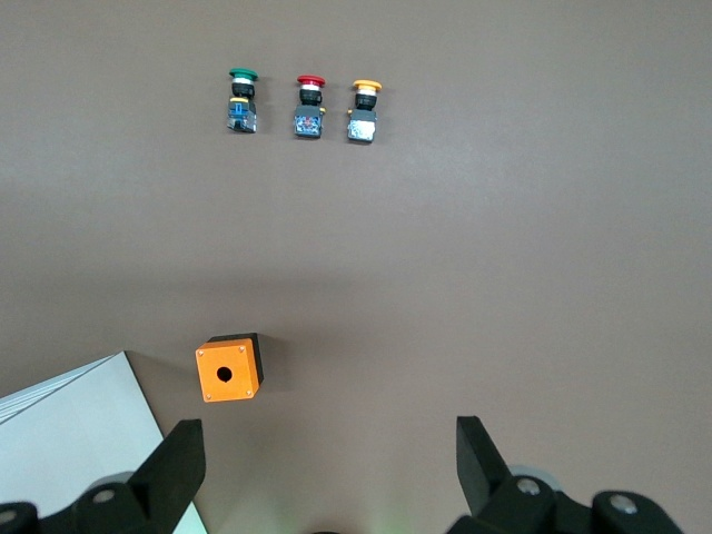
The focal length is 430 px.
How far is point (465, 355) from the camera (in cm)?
64.9
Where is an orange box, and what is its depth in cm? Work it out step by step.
Location: (228, 361)
Opposite edges: (226, 336), (232, 399)
Apparent span = sqrt((232 - 226)^2 + (399 - 336)^2) = 63 px
Actual span ≈ 8.9 cm
Distance from the camera = focal length * actual span / apparent span = 430 * 8.9 / 63 = 60.7 cm
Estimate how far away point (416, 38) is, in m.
0.59
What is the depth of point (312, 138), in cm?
61.2
